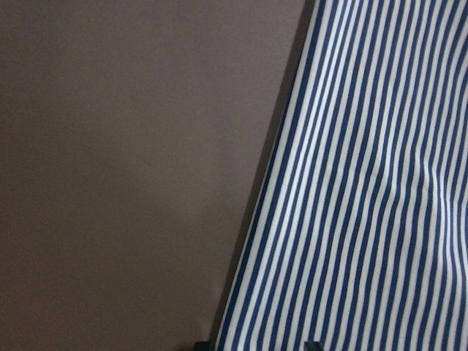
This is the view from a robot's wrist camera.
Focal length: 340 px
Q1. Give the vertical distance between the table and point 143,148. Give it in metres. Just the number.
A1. 0.000

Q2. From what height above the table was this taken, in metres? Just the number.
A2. 0.159

